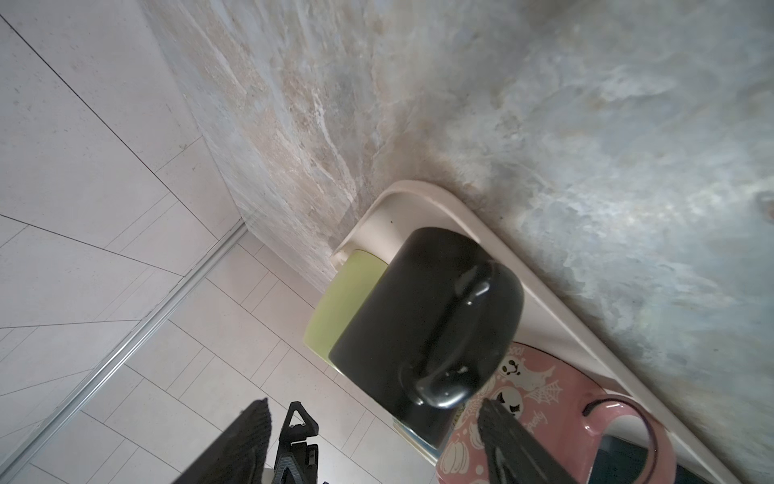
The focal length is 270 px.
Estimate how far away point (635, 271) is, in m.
0.112
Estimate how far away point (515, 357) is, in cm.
22.3
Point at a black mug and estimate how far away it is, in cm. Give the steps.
Position in the image: (420, 348)
Opposite edges: (375, 286), (493, 373)
Apparent size = √((493 - 375)² + (373 - 286)²) = 147 px
Physical size ≈ 8.1 cm
Depth = focal length · physical size / apparent size = 270 · 8.1 / 147 = 14.9 cm
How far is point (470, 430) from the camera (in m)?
0.214
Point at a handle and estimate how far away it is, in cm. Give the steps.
Position in the image: (466, 347)
Opposite edges: (438, 321), (500, 359)
Apparent size = √((500 - 438)² + (359 - 321)²) = 73 px
Physical size ≈ 3.2 cm
Depth = focal length · physical size / apparent size = 270 · 3.2 / 73 = 11.8 cm
